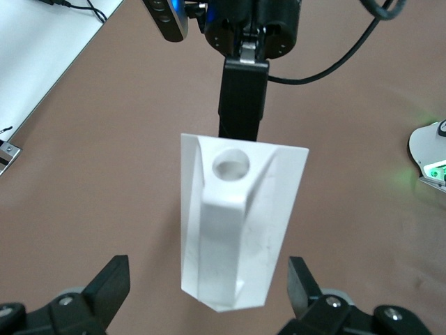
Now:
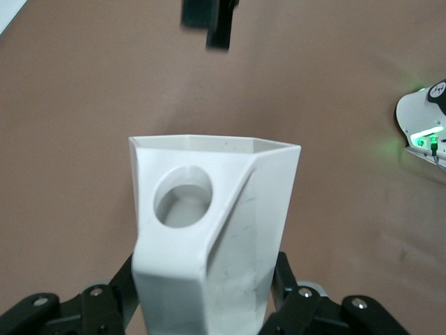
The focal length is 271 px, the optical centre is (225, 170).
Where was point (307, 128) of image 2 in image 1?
[323, 157]
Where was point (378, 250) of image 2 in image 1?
[392, 276]
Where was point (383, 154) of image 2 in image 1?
[397, 183]
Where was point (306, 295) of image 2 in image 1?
on the gripper
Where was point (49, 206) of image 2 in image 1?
[92, 219]
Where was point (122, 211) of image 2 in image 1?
[154, 226]
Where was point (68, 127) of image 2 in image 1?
[112, 151]
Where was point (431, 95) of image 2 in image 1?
[442, 129]
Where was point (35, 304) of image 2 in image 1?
on the gripper
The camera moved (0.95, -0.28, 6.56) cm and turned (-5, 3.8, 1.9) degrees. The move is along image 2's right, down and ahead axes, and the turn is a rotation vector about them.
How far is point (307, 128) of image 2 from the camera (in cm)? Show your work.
Same point in image 1: (323, 157)
Lens distortion: small
Without the rotation = (323, 157) rotated by (5, -3.8, -1.9) degrees = (303, 131)
Disparity in x = 303 - 307 = -4 px, too small to triangulate
Depth: about 67.2 cm
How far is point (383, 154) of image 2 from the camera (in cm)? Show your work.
Same point in image 1: (397, 183)
Lens distortion: small
Without the rotation = (397, 183) rotated by (5, -3.8, -1.9) degrees = (373, 154)
Disparity in x = 373 - 383 = -10 px
Pixels from centre = 373 - 225 = 148 px
Depth = (focal length * move right - pixels from centre * move ahead) / disparity = (271 * 0.95 - 148 * 6.56) / (-10) = (257.45 - 970.88) / (-10) = -713.43 / (-10) = 71.3 cm
